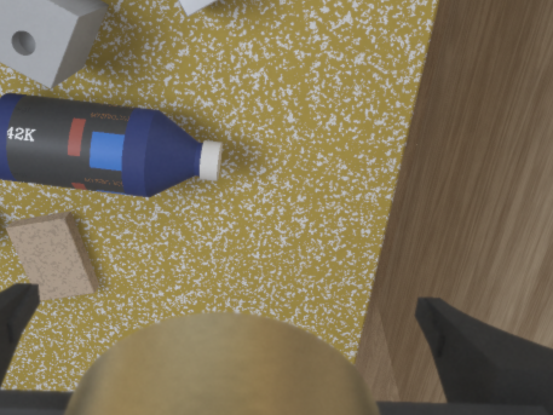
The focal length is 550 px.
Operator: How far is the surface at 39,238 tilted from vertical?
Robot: Approx. 90°
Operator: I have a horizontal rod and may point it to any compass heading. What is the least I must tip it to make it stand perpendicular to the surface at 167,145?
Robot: Approx. 40°
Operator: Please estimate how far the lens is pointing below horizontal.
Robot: Approx. 63°
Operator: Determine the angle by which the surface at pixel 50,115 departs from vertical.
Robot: Approx. 33°
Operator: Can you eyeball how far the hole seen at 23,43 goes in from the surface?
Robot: Approx. 0.011 m
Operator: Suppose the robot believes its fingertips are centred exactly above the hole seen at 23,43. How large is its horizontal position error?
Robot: Approx. 0.162 m
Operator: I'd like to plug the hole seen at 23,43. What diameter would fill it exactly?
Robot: Approx. 0.016 m
